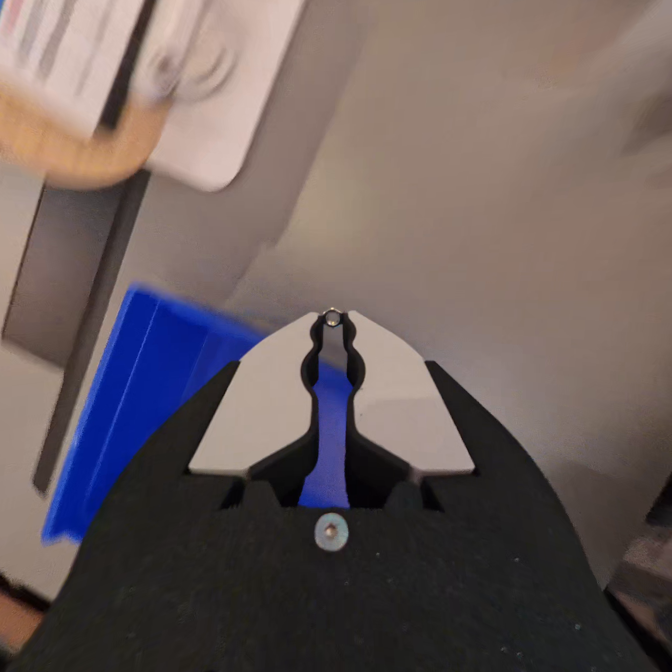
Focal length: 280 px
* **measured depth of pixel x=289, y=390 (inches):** 3.3
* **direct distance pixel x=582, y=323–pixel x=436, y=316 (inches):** 5.1
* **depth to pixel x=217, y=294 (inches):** 11.7
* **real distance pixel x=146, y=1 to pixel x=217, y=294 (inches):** 7.9
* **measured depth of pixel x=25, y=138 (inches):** 5.4
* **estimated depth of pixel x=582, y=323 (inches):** 10.1
